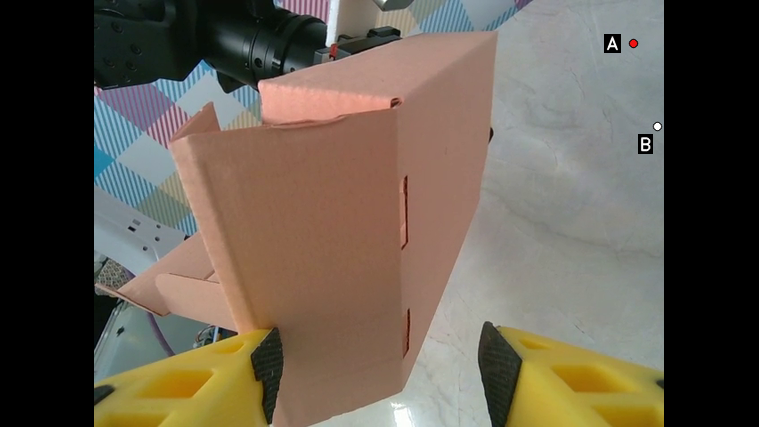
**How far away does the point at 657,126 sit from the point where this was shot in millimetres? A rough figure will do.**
329

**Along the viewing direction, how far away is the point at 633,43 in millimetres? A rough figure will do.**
408

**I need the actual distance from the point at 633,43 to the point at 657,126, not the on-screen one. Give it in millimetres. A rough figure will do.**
147

